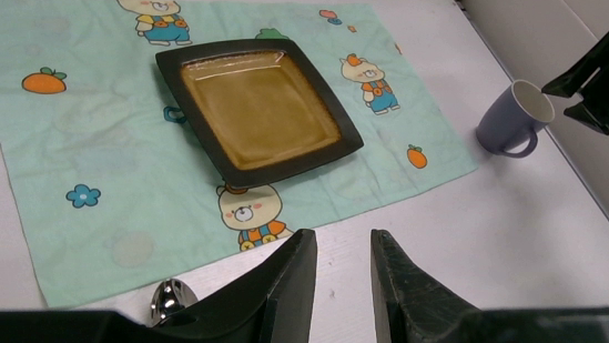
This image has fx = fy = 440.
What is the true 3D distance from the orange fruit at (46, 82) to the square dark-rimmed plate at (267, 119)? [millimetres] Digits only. 228
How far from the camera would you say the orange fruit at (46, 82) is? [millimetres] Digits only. 435
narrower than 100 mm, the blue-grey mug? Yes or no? yes
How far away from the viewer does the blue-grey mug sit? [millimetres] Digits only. 620
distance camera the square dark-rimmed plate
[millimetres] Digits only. 529
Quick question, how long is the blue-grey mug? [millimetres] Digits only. 116
